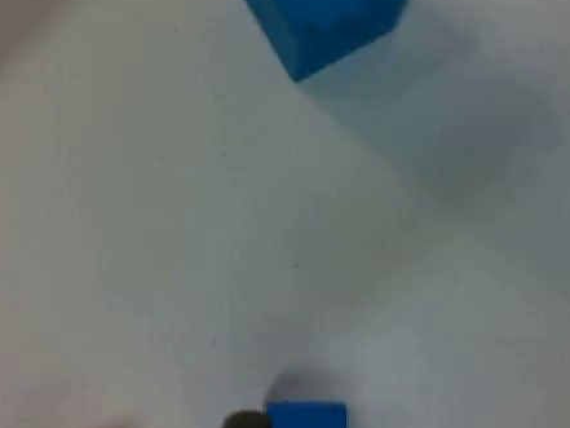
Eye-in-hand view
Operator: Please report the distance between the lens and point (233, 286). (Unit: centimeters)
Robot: 30.7
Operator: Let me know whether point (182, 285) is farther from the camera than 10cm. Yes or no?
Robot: yes
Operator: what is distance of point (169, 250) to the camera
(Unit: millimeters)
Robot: 309
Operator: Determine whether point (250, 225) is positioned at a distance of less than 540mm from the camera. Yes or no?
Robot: yes
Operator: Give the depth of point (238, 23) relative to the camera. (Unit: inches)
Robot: 12.9
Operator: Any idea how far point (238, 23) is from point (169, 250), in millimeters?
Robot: 97
